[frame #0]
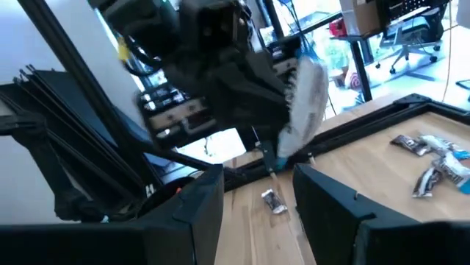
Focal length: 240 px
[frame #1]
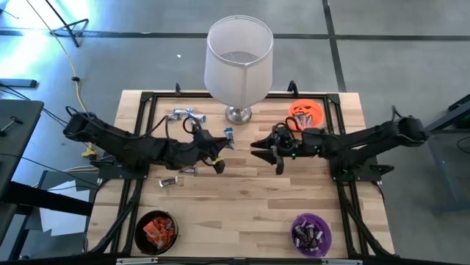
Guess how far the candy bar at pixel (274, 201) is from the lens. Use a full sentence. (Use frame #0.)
Along the camera's viewing axis, the candy bar at pixel (274, 201) is 527 mm out.
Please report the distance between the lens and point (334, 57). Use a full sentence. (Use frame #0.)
From the look of it, point (334, 57) is 3299 mm from the camera.
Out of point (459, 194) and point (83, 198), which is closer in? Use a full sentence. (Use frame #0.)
Depth-wise, of point (459, 194) and point (83, 198), the nearer is point (459, 194).
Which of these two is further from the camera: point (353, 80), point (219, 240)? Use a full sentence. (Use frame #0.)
Of point (353, 80) and point (219, 240), the one farther from the camera is point (353, 80).
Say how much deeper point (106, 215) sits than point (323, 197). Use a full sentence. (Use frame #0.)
From the camera, point (106, 215) is more distant than point (323, 197) by 655 mm.
